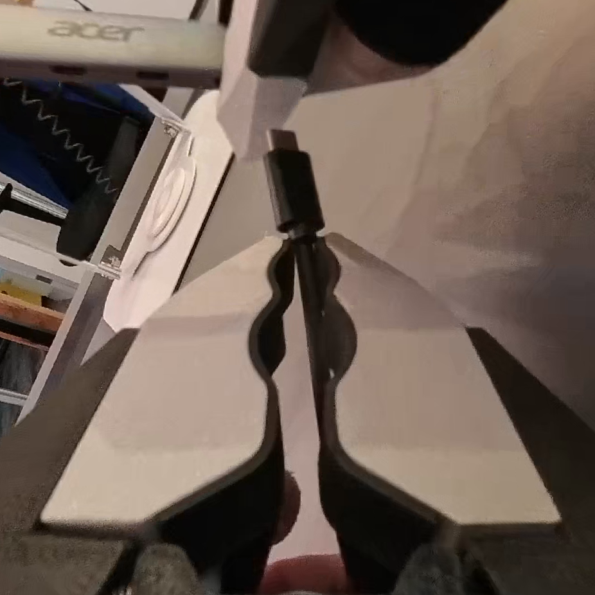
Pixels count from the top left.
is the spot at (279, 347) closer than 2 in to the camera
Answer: No.
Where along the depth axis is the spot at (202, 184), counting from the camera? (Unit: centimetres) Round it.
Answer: 38 cm.
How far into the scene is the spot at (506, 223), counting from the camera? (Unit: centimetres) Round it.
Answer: 15 cm.
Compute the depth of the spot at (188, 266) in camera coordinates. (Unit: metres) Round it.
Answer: 0.36 m.
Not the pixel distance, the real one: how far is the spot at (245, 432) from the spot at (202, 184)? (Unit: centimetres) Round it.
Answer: 33 cm.
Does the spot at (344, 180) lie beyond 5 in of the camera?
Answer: Yes.
